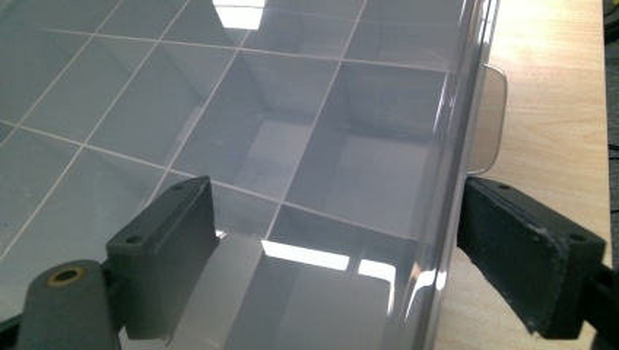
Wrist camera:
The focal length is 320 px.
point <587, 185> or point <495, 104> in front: point <587, 185>
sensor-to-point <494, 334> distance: 14.2 cm
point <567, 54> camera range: 19.9 cm
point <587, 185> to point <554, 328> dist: 13.4 cm
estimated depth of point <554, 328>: 6.7 cm
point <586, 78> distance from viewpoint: 18.9 cm
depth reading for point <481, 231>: 8.5 cm
